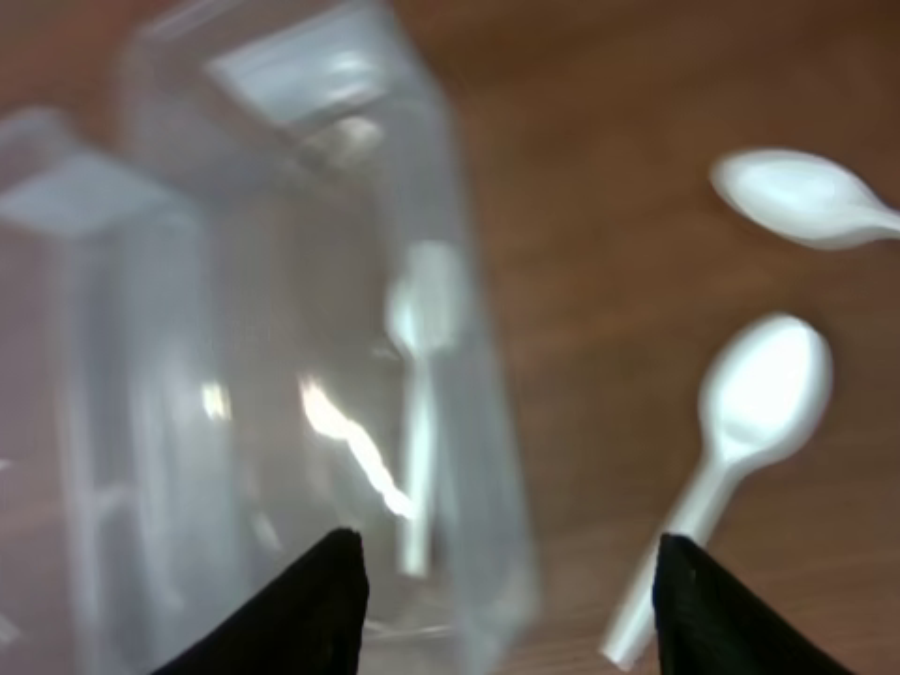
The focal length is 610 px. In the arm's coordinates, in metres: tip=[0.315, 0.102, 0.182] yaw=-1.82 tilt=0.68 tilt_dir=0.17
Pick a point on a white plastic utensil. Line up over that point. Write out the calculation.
White plastic utensil: at (424, 308)
Going straight down, the gripper lands at: (646, 486)
Gap right in the picture ≈ -0.114 m
Gap up in the picture ≈ 0.092 m
Picture right, in the arm's axes = (cos(yaw), sin(yaw)) = (cos(-1.82), sin(-1.82)) = (-0.247, -0.969)
Picture up, in the arm's axes = (-sin(yaw), cos(yaw)) = (0.969, -0.247)
Move = gap right × picture right + gap up × picture up = -0.114 × (-0.247, -0.969) + 0.092 × (0.969, -0.247) = (0.117, 0.088) m
New position = tip + move = (0.315, 0.102) + (0.117, 0.088) = (0.432, 0.190) m
Distance to move = √(0.117² + 0.088²) = 0.146 m
Lined up to begin with (within 0.02 m)? 0.146 ≥ 0.02, so no
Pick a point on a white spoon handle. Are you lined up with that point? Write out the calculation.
White spoon handle: at (711, 486)
Going straight down, the gripper lands at: (646, 486)
Gap right in the picture ≈ 0.028 m
Gap up in the picture ≈ 0.001 m
Picture right, in the arm's axes = (cos(yaw), sin(yaw)) = (cos(-1.82), sin(-1.82)) = (-0.247, -0.969)
Picture up, in the arm's axes = (-sin(yaw), cos(yaw)) = (0.969, -0.247)
Move = gap right × picture right + gap up × picture up = 0.028 × (-0.247, -0.969) + 0.001 × (0.969, -0.247) = (-0.006, -0.027) m
New position = tip + move = (0.315, 0.102) + (-0.006, -0.027) = (0.309, 0.075) m
Distance to move = √((-0.006)² + (-0.027)²) = 0.028 m
Lined up (within 0.02 m)? 0.028 ≥ 0.02, so no
